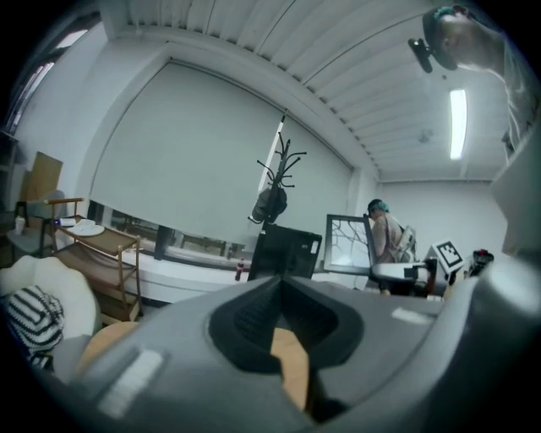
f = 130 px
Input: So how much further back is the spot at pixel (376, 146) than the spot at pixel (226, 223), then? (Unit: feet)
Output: 2.0
